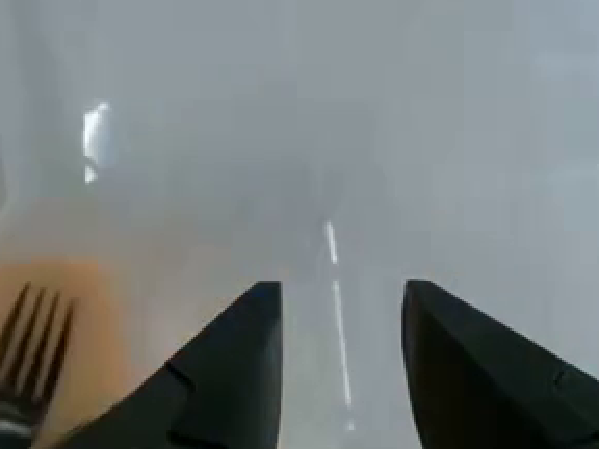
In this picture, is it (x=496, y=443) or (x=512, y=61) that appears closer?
(x=496, y=443)

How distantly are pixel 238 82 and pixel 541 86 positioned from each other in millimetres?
126

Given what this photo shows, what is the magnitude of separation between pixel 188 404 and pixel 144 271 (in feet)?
0.642

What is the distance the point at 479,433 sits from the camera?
82mm

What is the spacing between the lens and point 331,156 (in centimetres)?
26.7

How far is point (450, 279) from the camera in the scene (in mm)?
278

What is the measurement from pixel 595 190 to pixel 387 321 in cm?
10.5

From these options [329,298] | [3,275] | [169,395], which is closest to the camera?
[169,395]

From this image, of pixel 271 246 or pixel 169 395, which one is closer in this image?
pixel 169 395

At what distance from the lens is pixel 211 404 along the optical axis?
0.067m

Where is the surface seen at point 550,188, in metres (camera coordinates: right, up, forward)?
(0.104, 0.015, 0.283)

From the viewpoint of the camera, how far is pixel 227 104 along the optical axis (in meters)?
0.258

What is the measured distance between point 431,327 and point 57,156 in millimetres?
192

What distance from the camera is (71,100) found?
0.816 ft

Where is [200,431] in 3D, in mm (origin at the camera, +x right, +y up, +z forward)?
(-9, -19, 62)

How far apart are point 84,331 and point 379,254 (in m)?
0.117

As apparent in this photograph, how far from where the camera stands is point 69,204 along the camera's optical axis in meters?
0.251

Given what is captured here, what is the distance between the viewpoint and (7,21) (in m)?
0.243

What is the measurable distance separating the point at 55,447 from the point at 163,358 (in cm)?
4.9

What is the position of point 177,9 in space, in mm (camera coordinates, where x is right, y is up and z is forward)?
(-46, 81, 253)

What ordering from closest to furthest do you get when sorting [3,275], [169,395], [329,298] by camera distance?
[169,395]
[3,275]
[329,298]

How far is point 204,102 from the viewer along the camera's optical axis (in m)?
0.257

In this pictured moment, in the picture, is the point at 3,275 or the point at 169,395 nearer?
the point at 169,395
